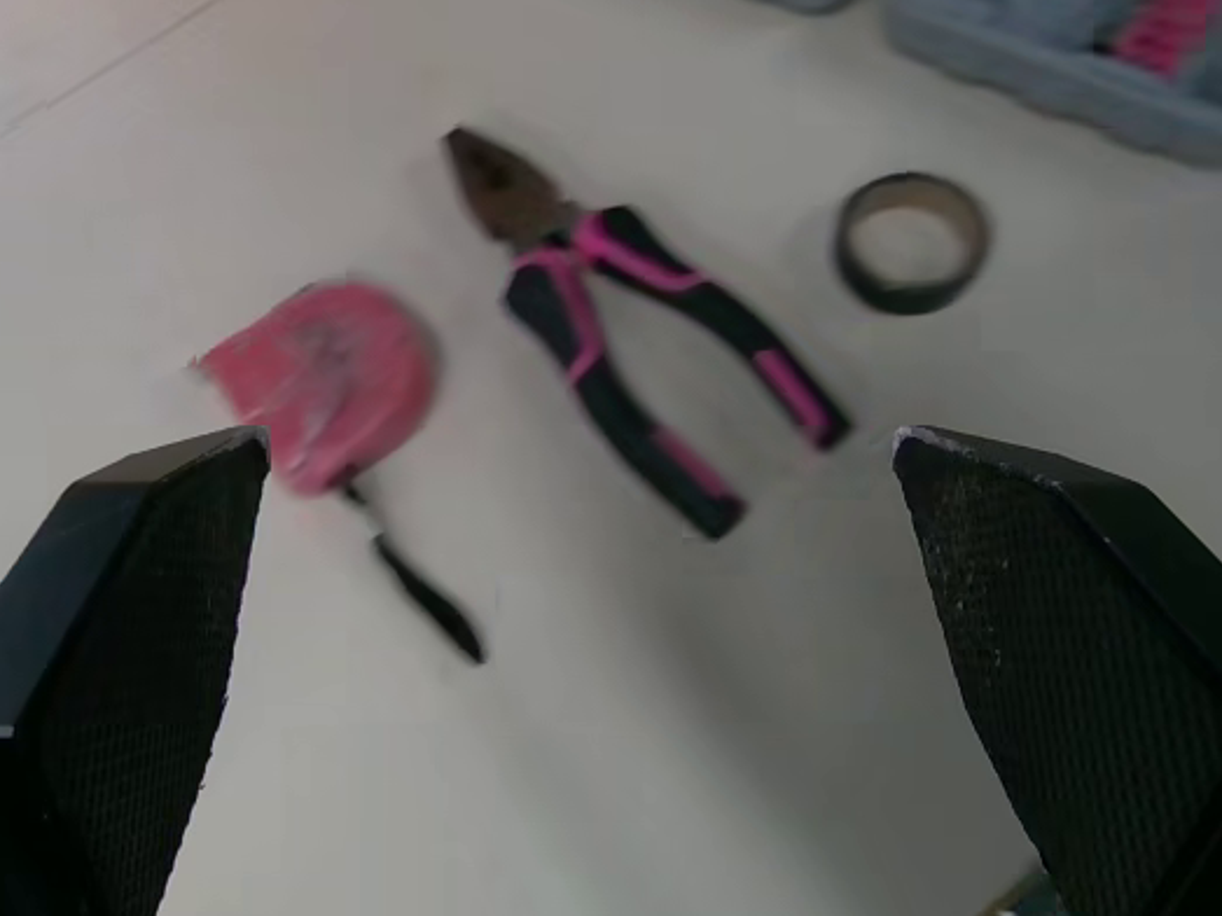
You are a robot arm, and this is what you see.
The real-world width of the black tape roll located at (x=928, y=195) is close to 4 cm.
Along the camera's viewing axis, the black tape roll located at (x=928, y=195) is 27 cm out.
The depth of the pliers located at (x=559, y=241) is 28 cm.
